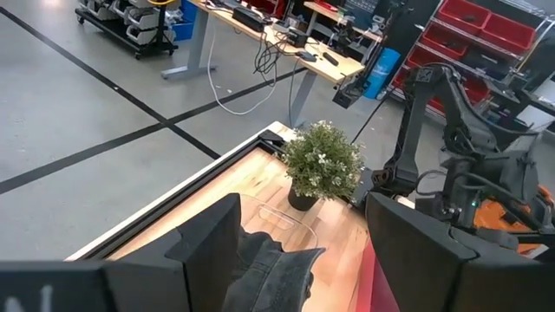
the cloth near [272, 277] alignment move from the gripper axis ... 0.021 m left, then 0.226 m down
the cloth near [272, 277] forward offset from the jaw tips along the approach axis ... 0.205 m
